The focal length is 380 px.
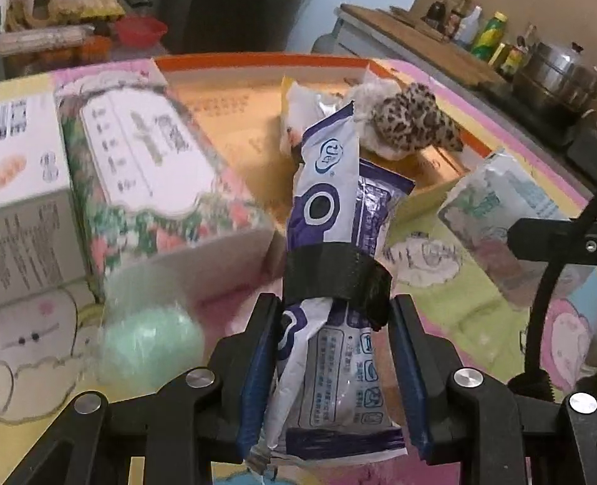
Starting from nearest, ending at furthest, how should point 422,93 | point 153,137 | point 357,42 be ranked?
1. point 153,137
2. point 422,93
3. point 357,42

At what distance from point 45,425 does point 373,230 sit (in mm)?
164

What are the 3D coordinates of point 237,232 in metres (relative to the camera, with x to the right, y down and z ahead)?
(-0.027, -0.004, 0.171)

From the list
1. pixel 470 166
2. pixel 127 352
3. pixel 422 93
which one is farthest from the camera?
pixel 470 166

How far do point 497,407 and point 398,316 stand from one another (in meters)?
0.045

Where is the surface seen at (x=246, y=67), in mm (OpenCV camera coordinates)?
(-57, -179, 369)

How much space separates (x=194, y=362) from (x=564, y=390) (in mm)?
256

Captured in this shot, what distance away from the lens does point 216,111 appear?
0.324 metres

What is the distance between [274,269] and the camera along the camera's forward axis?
0.219m

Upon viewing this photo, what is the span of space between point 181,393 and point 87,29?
996 millimetres

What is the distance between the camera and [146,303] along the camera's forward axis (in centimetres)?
15.2

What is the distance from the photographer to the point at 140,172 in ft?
0.557

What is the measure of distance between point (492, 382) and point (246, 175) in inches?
9.10

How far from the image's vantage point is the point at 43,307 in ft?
0.549

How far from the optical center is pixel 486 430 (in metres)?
0.062

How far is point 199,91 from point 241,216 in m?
0.219

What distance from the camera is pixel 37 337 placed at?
0.156 meters

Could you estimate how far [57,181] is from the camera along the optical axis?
5.54 inches

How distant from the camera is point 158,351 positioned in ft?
0.442

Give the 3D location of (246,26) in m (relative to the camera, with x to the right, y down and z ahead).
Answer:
(-0.323, -1.204, 1.920)

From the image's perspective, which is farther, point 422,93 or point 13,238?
point 422,93

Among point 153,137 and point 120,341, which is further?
point 153,137

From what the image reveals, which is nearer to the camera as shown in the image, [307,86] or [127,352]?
[127,352]
